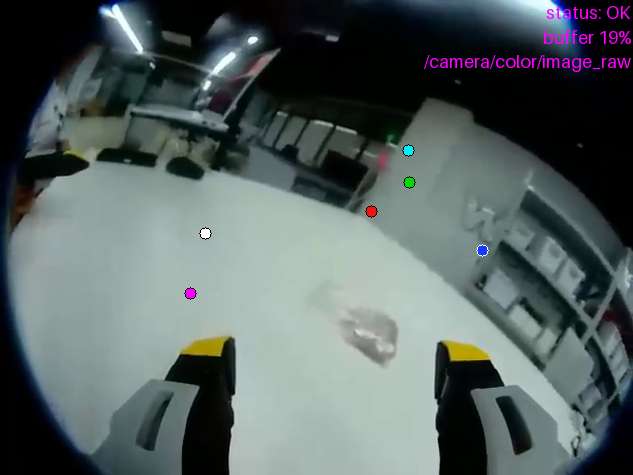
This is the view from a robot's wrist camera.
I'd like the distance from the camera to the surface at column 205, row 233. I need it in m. 0.26
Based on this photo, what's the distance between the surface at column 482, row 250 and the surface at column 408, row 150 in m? 1.62
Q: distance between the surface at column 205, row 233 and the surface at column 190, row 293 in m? 0.12
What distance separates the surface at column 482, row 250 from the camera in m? 2.07
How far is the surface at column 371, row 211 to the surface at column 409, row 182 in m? 0.67
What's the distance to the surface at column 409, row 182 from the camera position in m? 2.52
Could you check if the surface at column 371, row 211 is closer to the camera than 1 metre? no
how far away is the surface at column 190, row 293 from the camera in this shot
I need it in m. 0.16
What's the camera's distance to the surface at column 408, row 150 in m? 2.51
